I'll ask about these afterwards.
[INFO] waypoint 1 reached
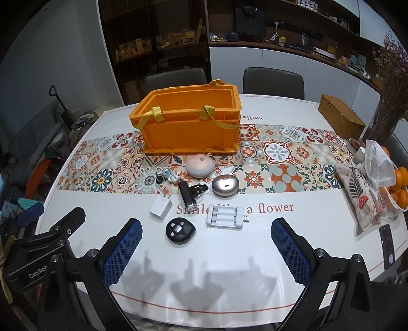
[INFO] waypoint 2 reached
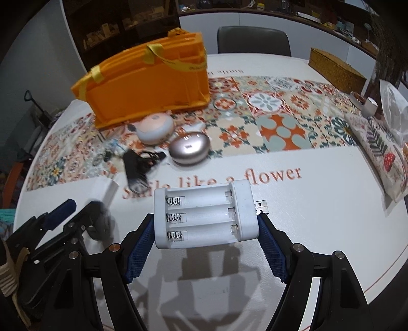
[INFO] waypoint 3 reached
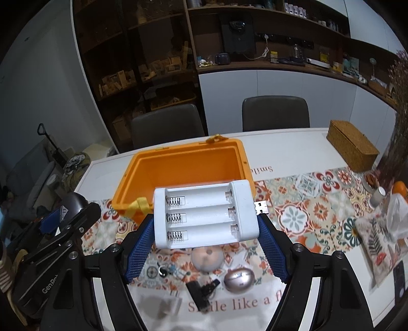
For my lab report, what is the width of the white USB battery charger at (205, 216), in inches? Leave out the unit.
1.8
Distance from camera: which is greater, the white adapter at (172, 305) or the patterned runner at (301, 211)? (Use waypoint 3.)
patterned runner
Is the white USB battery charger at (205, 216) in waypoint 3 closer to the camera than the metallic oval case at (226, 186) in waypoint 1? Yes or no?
Yes
